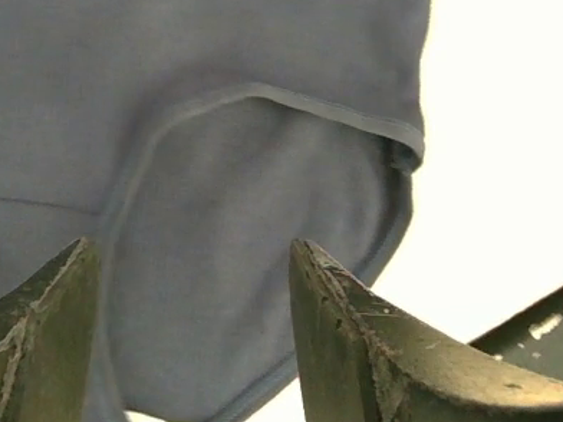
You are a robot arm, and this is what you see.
(1) Which of point (458, 38) and point (30, 378) is the camera farther from?
Solution: Point (458, 38)
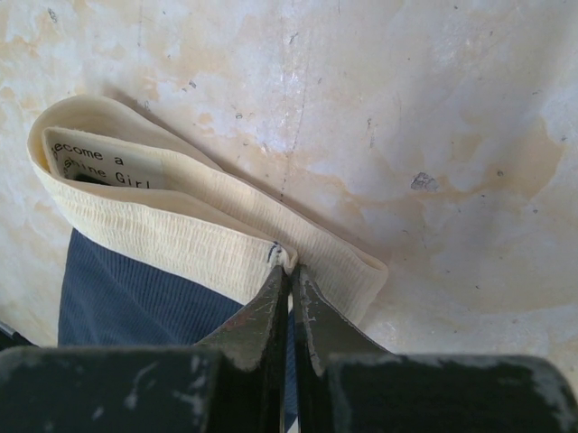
(2) Which of point (312, 84) and point (143, 253) is the camera farther from?
Solution: Point (143, 253)
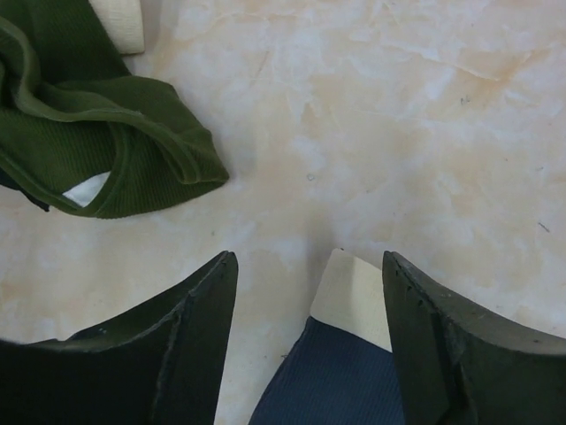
(3) Which of point (44, 326) and point (466, 347) is the camera farther from?
Solution: Point (44, 326)
